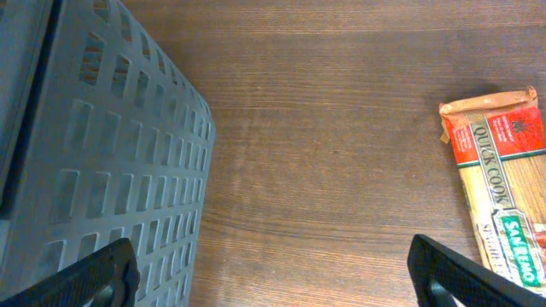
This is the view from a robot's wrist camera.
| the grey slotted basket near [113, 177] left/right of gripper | left |
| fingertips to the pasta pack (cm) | 31.2 |
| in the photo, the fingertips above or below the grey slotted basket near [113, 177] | below |
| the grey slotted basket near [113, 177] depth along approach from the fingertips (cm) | 7.8 |
